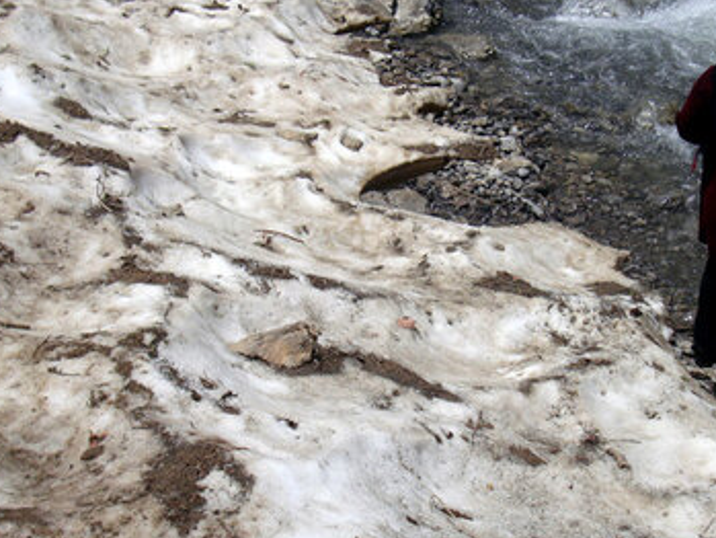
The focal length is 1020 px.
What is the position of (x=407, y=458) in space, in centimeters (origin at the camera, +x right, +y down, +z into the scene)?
(20, 76, 408)

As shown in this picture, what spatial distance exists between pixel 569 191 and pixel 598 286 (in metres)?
1.55

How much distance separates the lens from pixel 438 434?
4.33 meters

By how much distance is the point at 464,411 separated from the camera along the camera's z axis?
15.1 feet

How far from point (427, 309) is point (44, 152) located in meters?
2.38

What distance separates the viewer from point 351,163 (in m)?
7.15

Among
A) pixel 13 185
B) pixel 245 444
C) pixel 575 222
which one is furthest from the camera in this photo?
pixel 575 222

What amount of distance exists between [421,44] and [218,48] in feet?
7.15

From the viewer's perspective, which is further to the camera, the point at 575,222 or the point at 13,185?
the point at 575,222

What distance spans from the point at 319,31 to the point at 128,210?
405 centimetres

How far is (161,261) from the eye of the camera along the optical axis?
5.22 m

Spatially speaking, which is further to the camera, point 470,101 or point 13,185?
point 470,101

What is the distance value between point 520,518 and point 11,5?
5654 mm

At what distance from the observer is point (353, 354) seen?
16.1 ft

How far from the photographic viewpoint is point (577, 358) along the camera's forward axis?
207 inches

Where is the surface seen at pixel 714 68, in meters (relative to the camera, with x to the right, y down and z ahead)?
(1.83, -1.02, 5.09)

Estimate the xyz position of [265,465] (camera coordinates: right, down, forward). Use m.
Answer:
(-0.33, 0.71, 3.74)

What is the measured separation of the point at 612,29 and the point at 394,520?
7.70 meters

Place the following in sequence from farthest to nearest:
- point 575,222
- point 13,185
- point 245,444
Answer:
point 575,222 > point 13,185 > point 245,444

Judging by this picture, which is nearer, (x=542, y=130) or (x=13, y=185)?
(x=13, y=185)

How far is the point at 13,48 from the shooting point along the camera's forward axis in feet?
23.5

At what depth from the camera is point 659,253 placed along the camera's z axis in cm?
719

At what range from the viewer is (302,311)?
5.16 m
